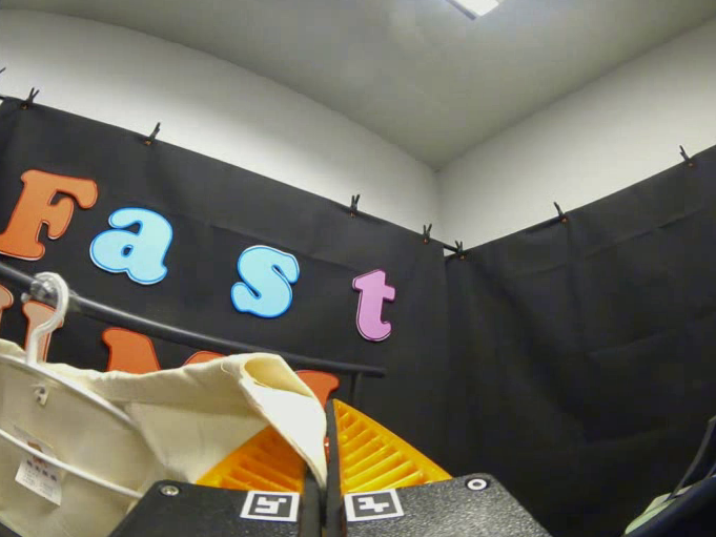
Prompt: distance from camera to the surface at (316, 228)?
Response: The range from the camera to the surface at (316, 228) is 1.21 metres.

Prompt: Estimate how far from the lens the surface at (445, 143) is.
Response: The distance from the camera to the surface at (445, 143) comes out to 2.77 metres.

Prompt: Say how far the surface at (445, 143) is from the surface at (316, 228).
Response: The estimated distance from the surface at (316, 228) to the surface at (445, 143) is 2.13 metres.

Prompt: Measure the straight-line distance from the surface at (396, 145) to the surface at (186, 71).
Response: The 3D distance between the surface at (396, 145) and the surface at (186, 71) comes to 1.93 metres.

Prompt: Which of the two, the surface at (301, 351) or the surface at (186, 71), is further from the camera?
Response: Of the surface at (301, 351) and the surface at (186, 71), the more distant from the viewpoint is the surface at (186, 71).

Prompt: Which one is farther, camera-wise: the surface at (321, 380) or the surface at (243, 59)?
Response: Of the surface at (321, 380) and the surface at (243, 59), the one with the larger depth is the surface at (243, 59).

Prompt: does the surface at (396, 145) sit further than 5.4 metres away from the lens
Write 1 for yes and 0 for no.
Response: 0

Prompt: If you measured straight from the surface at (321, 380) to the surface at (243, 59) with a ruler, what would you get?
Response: Straight-line distance, the surface at (321, 380) to the surface at (243, 59): 2.44 metres.

